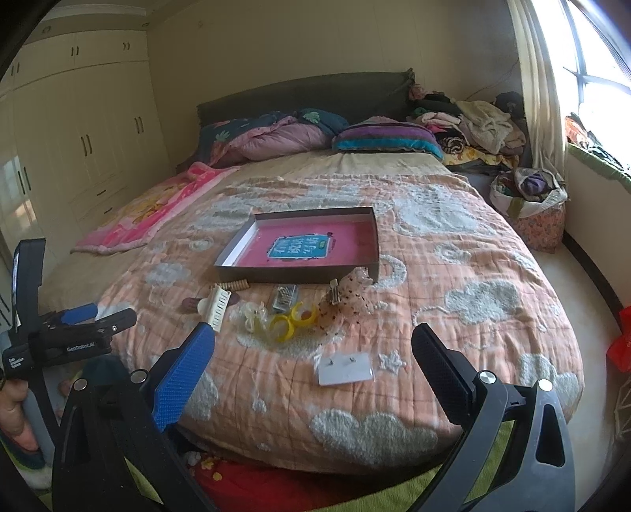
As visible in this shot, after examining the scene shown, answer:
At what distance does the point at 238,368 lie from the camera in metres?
0.296

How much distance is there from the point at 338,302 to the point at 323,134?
1.346 meters

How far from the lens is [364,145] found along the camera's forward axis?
48.15 inches

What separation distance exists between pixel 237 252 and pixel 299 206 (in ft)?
0.845

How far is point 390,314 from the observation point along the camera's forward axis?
33.2 centimetres

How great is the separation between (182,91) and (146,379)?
3.136m

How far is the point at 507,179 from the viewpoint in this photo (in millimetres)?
1149

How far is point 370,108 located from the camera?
1.783 m

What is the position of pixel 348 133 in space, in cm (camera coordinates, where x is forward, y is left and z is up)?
(125.4, -20.3, 71.7)

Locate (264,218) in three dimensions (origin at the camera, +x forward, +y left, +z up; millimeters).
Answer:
(608, 125, 101)

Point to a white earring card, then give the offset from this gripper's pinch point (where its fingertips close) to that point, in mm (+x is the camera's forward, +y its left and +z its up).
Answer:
(347, 368), offset (139, -40, -97)

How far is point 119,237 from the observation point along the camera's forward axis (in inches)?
29.50

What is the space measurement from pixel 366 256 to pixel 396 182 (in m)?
0.463

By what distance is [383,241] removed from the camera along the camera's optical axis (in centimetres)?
48.8

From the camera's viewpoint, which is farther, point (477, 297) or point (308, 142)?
point (308, 142)

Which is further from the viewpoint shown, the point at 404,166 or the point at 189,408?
the point at 404,166

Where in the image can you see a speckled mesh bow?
(347, 297)

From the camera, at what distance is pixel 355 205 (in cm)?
66.4

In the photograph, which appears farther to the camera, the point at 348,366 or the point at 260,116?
the point at 260,116
